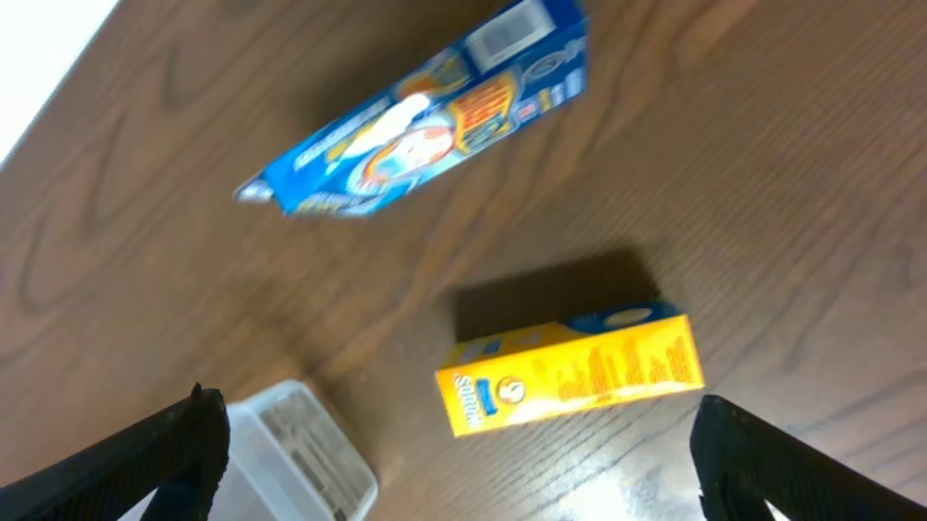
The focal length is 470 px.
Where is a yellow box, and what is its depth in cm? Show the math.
Pixel: (610, 356)
Endpoints: (440, 391), (691, 341)
Size in pixels = sqrt((691 - 440)^2 + (391 - 341)^2) = 256 px
Physical size: about 13.9 cm
Distance = focal length * physical size / size in pixels = 470 * 13.9 / 256 = 25.5 cm
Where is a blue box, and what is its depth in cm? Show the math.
Pixel: (510, 73)
Endpoints: (282, 206), (587, 23)
Size in pixels = sqrt((587 - 282)^2 + (206 - 23)^2) = 356 px
Physical size: about 17.0 cm
Distance = focal length * physical size / size in pixels = 470 * 17.0 / 356 = 22.4 cm
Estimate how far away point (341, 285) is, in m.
0.349
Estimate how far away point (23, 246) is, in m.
0.420
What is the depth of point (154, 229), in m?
0.385
